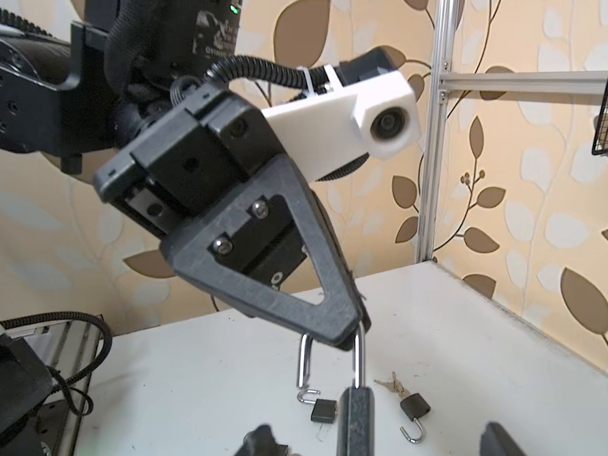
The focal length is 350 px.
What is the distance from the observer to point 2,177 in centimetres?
64.0

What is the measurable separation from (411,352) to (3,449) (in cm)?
49.1

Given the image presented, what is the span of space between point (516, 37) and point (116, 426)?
33.95 inches

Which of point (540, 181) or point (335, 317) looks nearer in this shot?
point (335, 317)

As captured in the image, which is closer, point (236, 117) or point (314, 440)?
point (236, 117)

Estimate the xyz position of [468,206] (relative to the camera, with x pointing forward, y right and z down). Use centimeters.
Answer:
(76.6, 39.2, -4.9)

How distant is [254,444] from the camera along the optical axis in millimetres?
81

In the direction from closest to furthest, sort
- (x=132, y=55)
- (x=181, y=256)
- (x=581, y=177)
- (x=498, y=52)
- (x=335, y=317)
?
1. (x=335, y=317)
2. (x=181, y=256)
3. (x=132, y=55)
4. (x=581, y=177)
5. (x=498, y=52)

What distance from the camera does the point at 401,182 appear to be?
2.837 ft

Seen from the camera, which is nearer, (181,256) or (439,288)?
(181,256)

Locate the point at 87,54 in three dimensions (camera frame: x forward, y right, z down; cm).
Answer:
(22.1, -11.1, -8.6)

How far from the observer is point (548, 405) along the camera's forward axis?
42.7cm

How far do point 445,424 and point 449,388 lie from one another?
66mm

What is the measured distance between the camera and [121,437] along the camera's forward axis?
0.477 meters

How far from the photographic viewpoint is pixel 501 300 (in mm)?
691

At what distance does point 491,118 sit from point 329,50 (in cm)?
36.0

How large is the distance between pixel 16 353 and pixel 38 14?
44.7 cm

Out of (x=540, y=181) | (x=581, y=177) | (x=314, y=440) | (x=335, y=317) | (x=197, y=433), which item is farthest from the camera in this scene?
(x=540, y=181)

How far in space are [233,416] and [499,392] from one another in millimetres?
379

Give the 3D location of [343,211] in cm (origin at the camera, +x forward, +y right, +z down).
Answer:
(83.6, 10.4, -3.5)

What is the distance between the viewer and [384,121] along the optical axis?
180 mm

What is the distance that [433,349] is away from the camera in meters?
0.560

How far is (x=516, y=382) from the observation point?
47.1cm
